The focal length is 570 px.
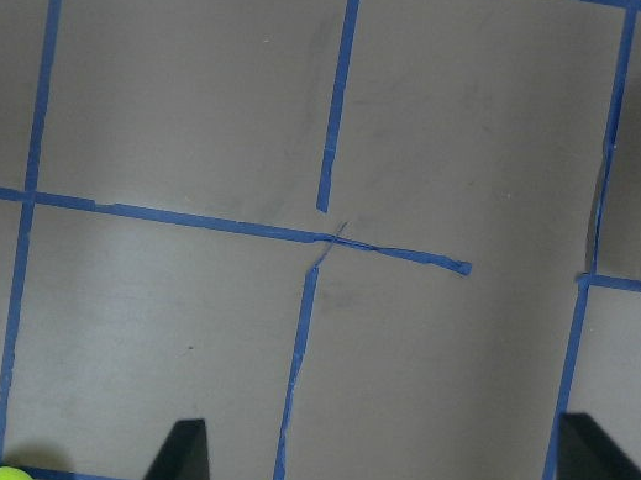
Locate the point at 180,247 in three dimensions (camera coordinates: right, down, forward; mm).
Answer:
(-118, 6, 488)

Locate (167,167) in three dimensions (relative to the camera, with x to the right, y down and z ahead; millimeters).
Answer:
(-128, -61, 481)

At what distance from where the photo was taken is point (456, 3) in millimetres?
472

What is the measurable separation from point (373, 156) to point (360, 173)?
1.9 cm

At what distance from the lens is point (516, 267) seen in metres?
0.49

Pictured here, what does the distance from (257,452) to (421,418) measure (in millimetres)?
146

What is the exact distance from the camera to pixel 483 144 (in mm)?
483

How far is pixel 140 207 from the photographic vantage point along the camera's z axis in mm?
484

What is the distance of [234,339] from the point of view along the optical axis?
49.5 centimetres

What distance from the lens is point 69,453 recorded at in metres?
0.50

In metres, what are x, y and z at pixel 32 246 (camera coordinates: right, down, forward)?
(-0.241, 0.005, 0.486)

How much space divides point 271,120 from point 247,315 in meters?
0.17

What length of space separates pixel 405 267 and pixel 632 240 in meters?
0.20

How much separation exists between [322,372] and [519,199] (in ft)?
0.74

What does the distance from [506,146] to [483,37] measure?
0.09 metres

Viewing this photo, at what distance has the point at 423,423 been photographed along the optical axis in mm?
504

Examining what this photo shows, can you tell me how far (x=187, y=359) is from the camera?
496 millimetres

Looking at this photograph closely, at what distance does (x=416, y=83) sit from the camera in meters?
0.48
